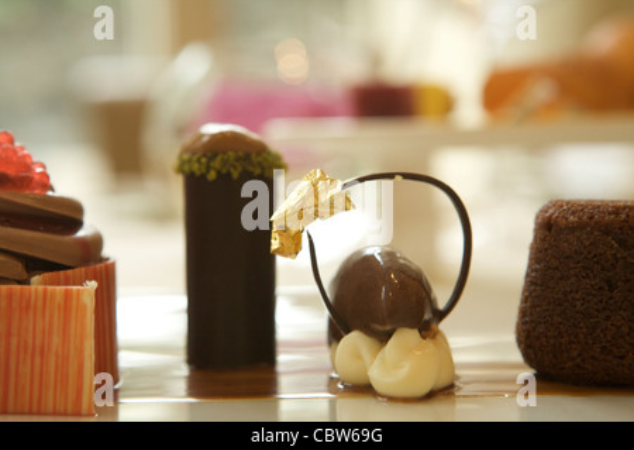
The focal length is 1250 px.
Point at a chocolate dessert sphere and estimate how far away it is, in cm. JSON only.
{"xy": [381, 294], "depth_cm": 31.6}
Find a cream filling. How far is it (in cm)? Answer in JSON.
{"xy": [395, 363], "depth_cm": 30.9}
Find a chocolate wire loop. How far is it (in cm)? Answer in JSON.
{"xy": [465, 250], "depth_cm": 32.0}
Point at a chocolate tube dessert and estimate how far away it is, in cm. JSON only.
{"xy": [227, 248], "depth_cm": 34.0}
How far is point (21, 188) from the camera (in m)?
0.324
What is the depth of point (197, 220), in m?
0.343
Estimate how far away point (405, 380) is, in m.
0.307
